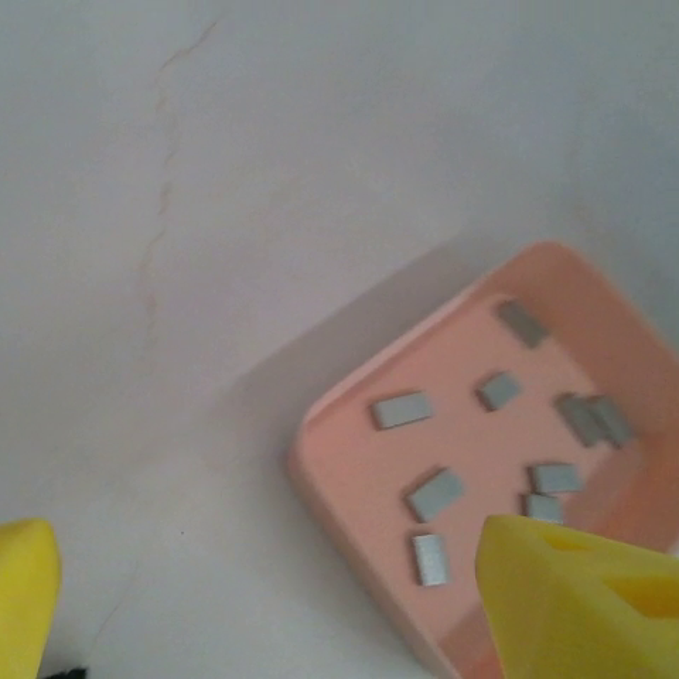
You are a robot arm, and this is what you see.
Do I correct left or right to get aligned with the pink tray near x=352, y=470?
That's right.
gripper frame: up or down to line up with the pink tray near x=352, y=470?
The gripper should go down.
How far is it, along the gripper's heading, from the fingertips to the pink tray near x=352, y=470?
Estimated 12.6 cm.
